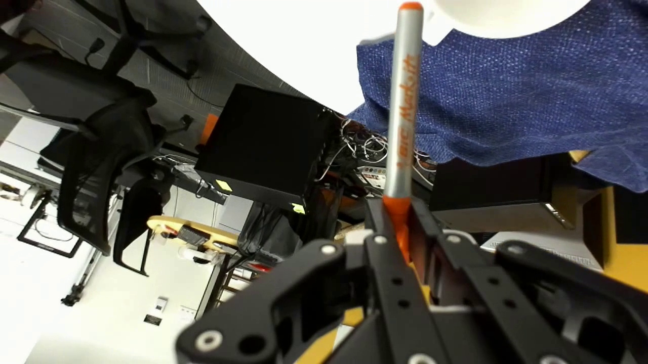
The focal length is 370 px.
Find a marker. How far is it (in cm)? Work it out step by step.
Pixel: (405, 101)
Opposite edges: (388, 131), (414, 132)
Size in the image = √((414 − 388)² + (132 − 131)²) = 26 px
Actual size ≈ 1.1 cm
Depth = focal length × actual size ÷ size in the image = 370 × 1.1 ÷ 26 = 15.7 cm
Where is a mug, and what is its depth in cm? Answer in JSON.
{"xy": [511, 15], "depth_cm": 22.8}
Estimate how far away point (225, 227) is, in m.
3.628
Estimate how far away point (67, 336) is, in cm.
337.6
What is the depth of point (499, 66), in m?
0.310
